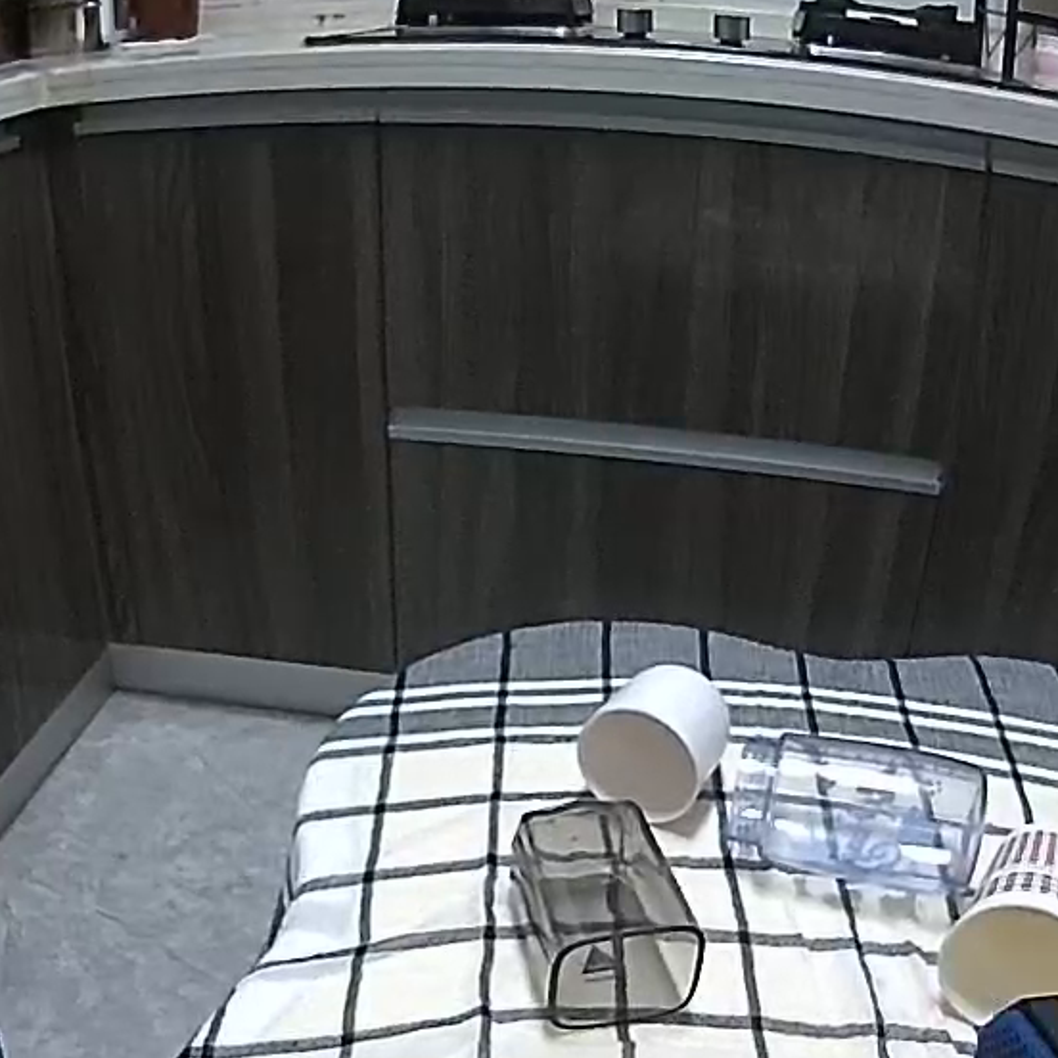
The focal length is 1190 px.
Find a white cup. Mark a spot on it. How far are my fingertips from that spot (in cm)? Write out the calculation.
Where the fingertips would meet: pixel (485, 981), depth ≈ 13.1 cm
White cup: pixel (646, 752), depth ≈ 59.4 cm
Ahead = object depth - fingertip depth = 59.4 - 13.1 = 46.3 cm
Right of the fingertips ≈ 8.1 cm
Down from the fingertips ≈ 0.5 cm
Total distance = sqrt(ahead^2 + right^2 + down^2) = sqrt(46.3^2 + 8.1^2 + 0.5^2) = 47.0 cm
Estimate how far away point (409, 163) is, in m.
1.092
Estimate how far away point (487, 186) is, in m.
1.092
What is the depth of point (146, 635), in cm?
148.1
